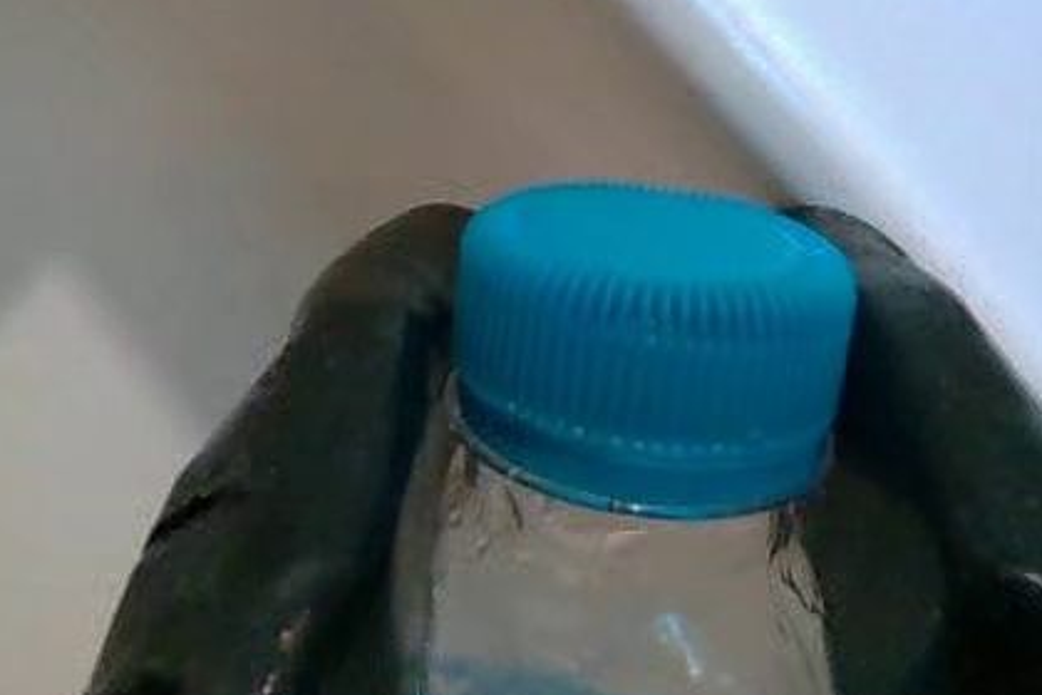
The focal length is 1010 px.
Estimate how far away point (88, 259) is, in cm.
18.1
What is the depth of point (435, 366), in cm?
7.5
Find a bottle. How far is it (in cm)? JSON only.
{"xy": [604, 515], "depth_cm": 7.3}
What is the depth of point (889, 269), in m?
0.079
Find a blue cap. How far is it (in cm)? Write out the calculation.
Location: (653, 338)
Endpoints: (457, 328), (841, 374)
Size in pixels = √((841 − 457)² + (374 − 328)²) = 387 px
Actual size ≈ 2.8 cm
Distance from the camera = focal length × actual size ÷ size in pixels = 1010 × 2.8 ÷ 387 = 7.3 cm
